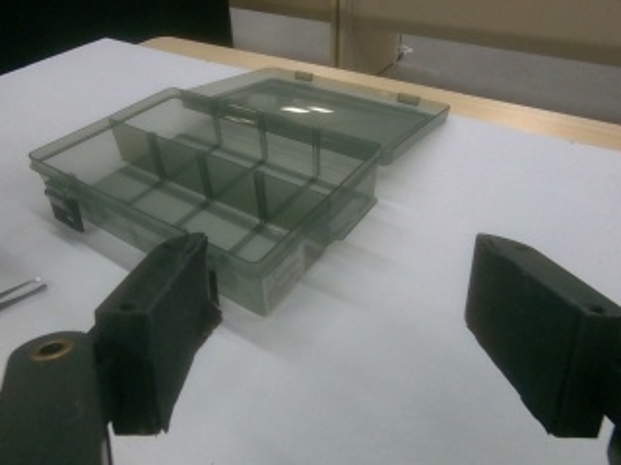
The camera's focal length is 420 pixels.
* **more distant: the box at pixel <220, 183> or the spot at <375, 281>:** the box at pixel <220, 183>
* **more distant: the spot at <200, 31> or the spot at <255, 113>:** the spot at <200, 31>
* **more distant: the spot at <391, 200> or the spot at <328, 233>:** the spot at <391, 200>
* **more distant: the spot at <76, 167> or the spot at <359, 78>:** the spot at <359, 78>
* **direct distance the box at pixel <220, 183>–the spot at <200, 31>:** 51 inches
